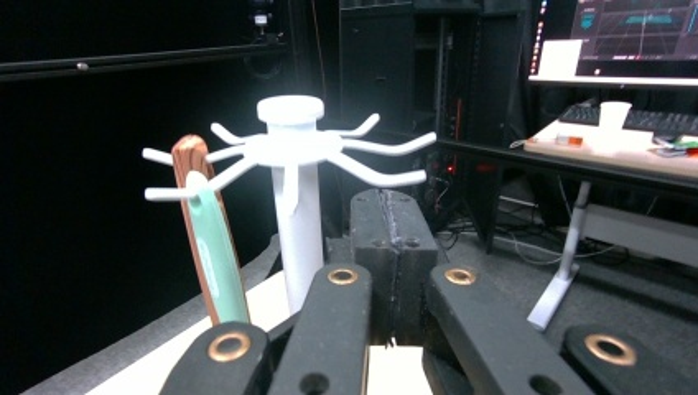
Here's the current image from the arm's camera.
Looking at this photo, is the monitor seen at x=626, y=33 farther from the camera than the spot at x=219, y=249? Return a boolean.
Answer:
true
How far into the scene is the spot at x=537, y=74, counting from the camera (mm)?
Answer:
about 1360 mm
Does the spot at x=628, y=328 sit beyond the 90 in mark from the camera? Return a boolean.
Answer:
false
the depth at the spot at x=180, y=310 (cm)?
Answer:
about 147.1 cm
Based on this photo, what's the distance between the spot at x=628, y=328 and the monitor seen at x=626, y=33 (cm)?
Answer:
about 105.5 cm
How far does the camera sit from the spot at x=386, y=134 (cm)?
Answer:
about 123.8 cm
